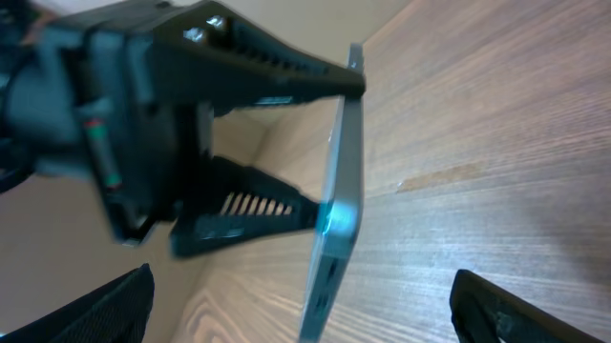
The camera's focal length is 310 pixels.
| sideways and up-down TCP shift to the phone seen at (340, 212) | right: 0.9 cm; up: 3.0 cm |
